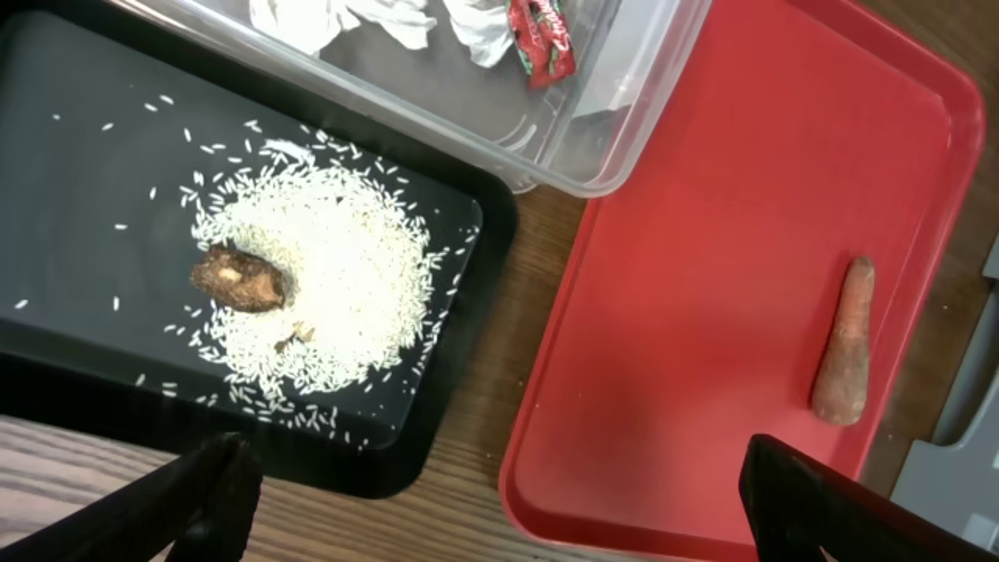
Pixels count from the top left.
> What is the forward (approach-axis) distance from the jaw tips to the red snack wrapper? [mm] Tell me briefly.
216 millimeters along the approach axis.
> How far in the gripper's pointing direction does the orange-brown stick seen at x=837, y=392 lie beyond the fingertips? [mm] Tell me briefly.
About 227 millimeters.
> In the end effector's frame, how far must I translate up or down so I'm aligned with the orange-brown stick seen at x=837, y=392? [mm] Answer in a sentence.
The up/down move of the end effector in its own frame that lines it up with the orange-brown stick seen at x=837, y=392 is 164 millimeters down.
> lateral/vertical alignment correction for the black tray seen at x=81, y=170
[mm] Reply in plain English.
Needs 206 millimeters left and 13 millimeters up to point at the black tray.
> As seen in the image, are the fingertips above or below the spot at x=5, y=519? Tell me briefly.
The fingertips appear above the spot at x=5, y=519 in the image.
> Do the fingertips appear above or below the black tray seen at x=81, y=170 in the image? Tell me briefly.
In the image, the fingertips are below the black tray seen at x=81, y=170.
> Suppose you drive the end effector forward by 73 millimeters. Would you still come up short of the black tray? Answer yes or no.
yes
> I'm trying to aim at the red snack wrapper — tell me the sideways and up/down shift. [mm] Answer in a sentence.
Move the gripper 19 millimeters right and 64 millimeters up.
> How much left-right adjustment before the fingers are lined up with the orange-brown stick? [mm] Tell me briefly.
Maybe 249 millimeters right.
